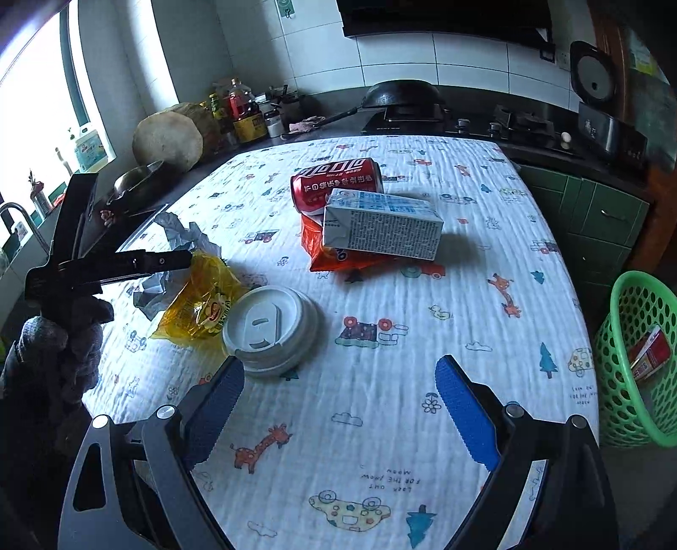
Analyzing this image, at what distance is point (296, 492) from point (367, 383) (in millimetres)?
95

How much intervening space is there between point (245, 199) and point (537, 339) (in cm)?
48.4

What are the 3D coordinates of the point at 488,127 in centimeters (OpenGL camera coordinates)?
(50.3, 53.4, -63.8)

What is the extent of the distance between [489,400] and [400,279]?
17.6 centimetres

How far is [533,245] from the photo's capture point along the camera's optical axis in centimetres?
24.1

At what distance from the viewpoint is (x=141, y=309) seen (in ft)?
0.688

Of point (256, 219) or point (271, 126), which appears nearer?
point (256, 219)

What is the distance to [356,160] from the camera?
0.303 metres

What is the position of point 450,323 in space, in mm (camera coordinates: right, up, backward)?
(94, -30, -200)

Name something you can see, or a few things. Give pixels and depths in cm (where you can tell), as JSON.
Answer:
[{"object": "wok", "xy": [402, 95], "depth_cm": 67.8}, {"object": "green basket", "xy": [635, 360]}, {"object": "white cup lid", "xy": [271, 326], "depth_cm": 20.9}]

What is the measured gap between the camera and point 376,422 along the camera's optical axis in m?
0.159

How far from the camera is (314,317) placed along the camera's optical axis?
0.736ft

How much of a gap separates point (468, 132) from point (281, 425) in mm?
835

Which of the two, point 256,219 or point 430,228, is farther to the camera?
point 256,219

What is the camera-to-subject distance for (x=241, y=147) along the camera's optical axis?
85.8 centimetres

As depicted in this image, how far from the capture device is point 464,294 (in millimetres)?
217

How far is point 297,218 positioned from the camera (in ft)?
1.161

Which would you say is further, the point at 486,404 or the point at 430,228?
the point at 430,228
